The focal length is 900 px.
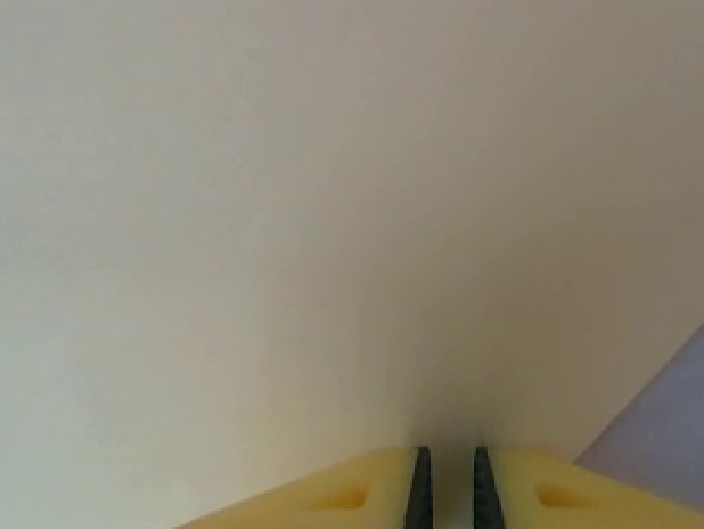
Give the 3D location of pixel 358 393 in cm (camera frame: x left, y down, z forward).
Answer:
(-0.1, 1.4, 10.4)

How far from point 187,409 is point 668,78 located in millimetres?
71

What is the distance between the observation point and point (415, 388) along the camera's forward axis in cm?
10.0

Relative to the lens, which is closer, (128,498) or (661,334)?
(661,334)

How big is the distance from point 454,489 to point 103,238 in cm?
5.2

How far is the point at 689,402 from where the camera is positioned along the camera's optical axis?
3.33 inches

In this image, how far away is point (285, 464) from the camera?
0.367ft

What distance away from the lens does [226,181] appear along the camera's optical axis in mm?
103

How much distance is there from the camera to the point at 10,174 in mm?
117

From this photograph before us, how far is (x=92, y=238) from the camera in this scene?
114mm

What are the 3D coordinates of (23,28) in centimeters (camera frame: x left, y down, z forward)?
(3.9, -2.9, 10.9)

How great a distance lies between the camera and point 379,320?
3.93 inches

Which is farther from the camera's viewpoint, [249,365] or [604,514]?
[249,365]

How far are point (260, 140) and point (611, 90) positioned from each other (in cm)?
3.9

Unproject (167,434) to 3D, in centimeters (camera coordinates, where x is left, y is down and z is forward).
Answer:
(2.3, 2.1, 11.9)

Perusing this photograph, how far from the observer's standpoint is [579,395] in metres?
0.09

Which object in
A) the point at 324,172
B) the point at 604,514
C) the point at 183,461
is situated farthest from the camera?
the point at 183,461

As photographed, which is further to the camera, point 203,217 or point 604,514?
point 203,217

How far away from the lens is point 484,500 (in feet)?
0.29

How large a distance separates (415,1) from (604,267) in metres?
0.03

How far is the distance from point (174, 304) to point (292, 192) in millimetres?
23

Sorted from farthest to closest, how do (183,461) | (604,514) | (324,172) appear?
(183,461)
(324,172)
(604,514)
